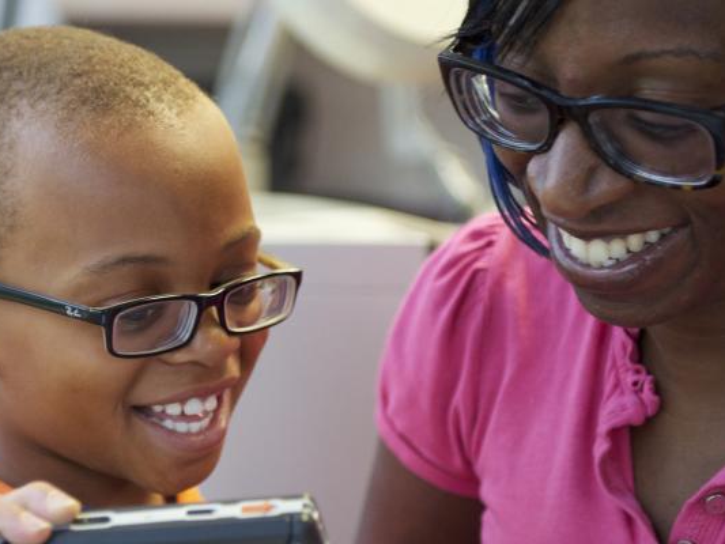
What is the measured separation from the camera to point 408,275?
124 cm

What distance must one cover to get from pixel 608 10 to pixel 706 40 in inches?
1.9

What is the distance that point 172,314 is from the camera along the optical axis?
32.3 inches

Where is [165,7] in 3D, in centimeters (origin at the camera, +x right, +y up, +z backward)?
(-51, 69, -394)

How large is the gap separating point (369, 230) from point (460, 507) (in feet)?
1.14

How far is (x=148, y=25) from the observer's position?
411 cm

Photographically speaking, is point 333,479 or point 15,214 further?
point 333,479

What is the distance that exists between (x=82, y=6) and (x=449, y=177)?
85.8 inches

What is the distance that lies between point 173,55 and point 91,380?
348 centimetres

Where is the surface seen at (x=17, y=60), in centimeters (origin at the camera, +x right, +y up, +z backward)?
(-20, 12, -87)

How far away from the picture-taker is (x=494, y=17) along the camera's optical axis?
0.78m

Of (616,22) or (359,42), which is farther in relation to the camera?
(359,42)

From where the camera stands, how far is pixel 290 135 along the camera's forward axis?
5.03 meters

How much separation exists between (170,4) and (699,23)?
3319mm

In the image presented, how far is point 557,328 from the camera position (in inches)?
38.3

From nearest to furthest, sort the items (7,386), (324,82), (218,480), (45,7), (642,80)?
(642,80) < (7,386) < (218,480) < (45,7) < (324,82)

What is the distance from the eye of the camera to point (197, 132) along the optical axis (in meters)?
0.85

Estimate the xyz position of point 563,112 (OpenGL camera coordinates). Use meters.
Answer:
(0.10, 0.08, -0.74)

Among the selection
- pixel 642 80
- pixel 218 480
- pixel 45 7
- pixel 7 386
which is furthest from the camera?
pixel 45 7

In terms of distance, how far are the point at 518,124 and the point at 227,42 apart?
143 inches

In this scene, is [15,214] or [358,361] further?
[358,361]

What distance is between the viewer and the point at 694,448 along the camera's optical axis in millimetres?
882

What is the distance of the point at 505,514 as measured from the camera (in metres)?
0.95
